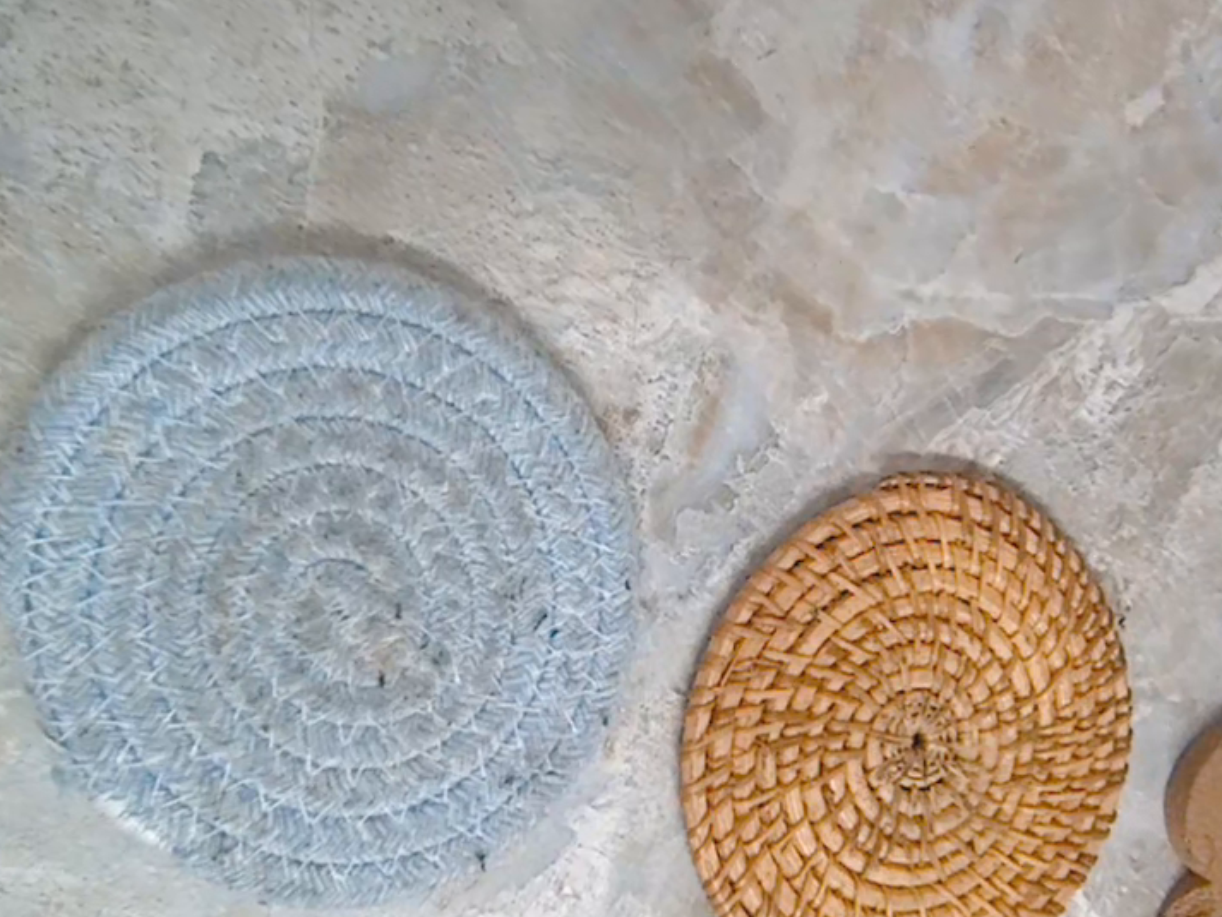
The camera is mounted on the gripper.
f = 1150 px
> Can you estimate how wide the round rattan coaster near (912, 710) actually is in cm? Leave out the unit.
10.4
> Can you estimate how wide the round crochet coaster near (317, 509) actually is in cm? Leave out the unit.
10.1
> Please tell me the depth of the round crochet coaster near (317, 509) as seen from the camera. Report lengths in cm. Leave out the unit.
19.5
